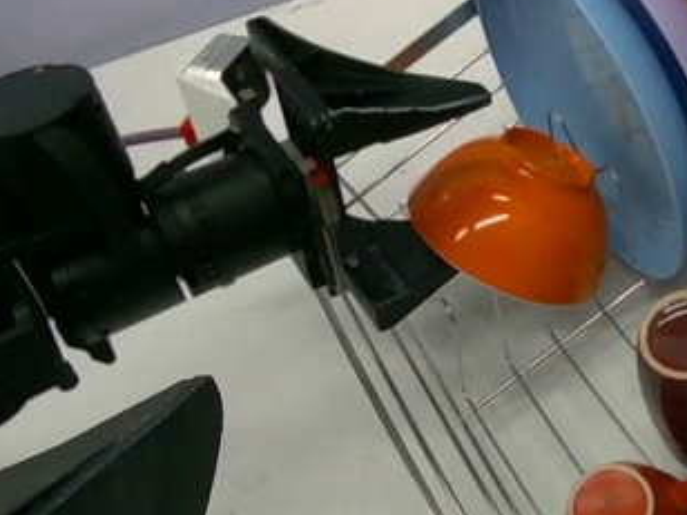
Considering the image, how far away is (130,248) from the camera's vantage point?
1.308 ft

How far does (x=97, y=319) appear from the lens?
1.346 ft

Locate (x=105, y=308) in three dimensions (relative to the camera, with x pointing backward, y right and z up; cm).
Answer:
(-40.9, -10.4, -2.3)

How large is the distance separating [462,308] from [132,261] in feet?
0.75

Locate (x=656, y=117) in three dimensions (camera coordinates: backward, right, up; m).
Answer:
(-0.358, 0.133, 0.060)

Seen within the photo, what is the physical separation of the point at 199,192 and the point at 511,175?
0.494ft

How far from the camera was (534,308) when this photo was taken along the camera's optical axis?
0.53 m

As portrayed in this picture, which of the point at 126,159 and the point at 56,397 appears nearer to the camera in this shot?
the point at 126,159

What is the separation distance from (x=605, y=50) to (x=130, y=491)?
0.30 m

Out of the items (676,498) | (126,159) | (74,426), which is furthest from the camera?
(74,426)

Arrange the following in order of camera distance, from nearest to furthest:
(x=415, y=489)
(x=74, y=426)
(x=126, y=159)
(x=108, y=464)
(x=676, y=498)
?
1. (x=108, y=464)
2. (x=676, y=498)
3. (x=126, y=159)
4. (x=415, y=489)
5. (x=74, y=426)

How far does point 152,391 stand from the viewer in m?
0.68

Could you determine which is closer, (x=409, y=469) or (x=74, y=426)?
(x=409, y=469)

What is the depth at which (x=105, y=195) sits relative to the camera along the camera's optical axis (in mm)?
382

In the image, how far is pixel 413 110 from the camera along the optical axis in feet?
1.26

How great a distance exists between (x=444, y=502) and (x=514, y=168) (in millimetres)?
195

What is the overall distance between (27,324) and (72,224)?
0.159ft

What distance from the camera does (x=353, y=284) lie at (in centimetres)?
44.0

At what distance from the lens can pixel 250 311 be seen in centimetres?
66.4

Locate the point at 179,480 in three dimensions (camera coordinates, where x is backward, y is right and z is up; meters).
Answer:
(-0.132, -0.023, -0.032)

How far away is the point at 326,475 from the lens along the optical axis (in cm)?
54.8

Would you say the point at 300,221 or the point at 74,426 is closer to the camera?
the point at 300,221
